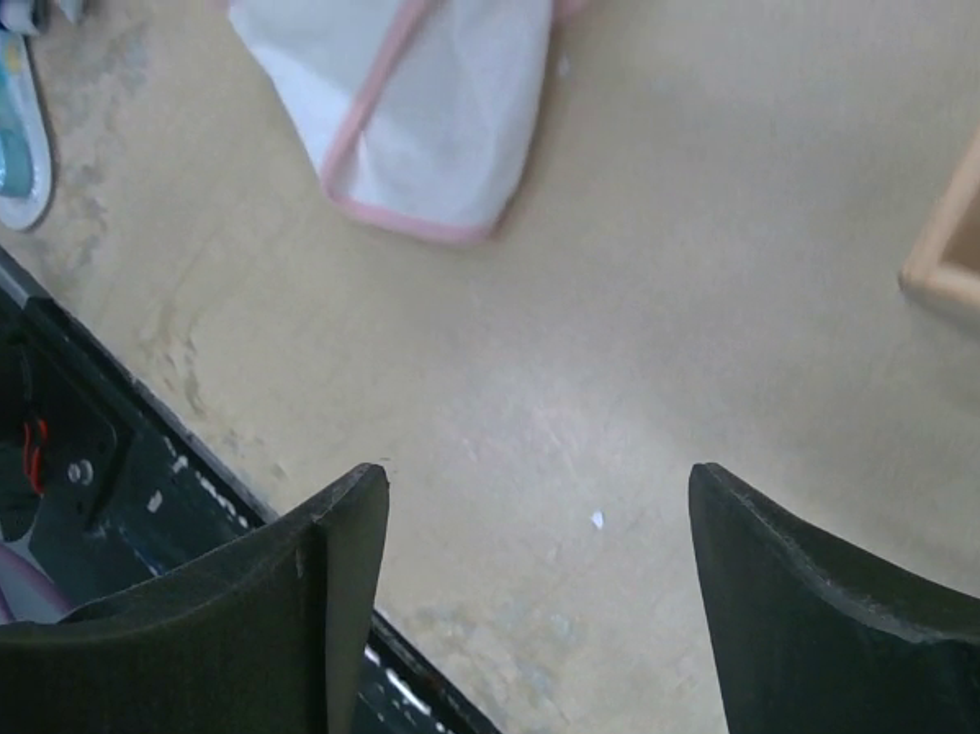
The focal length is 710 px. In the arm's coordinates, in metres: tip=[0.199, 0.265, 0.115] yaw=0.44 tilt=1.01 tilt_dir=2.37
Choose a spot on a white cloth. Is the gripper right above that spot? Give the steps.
White cloth: at (403, 74)
Going straight down, the gripper lands at: (690, 452)
Gap right in the picture ≈ -0.117 m
Gap up in the picture ≈ 0.152 m
Picture right, in the arm's axes = (cos(yaw), sin(yaw)) = (cos(0.44), sin(0.44)) = (0.905, 0.426)
Picture up, in the arm's axes = (-sin(yaw), cos(yaw)) = (-0.426, 0.905)
Move = gap right × picture right + gap up × picture up = -0.117 × (0.905, 0.426) + 0.152 × (-0.426, 0.905) = (-0.171, 0.088) m
Target = tip + move = (0.199, 0.265) + (-0.171, 0.088) = (0.028, 0.353) m
Distance to move = √((-0.171)² + 0.088²) = 0.192 m
Lined up (within 0.02 m)? 0.192 ≥ 0.02, so no
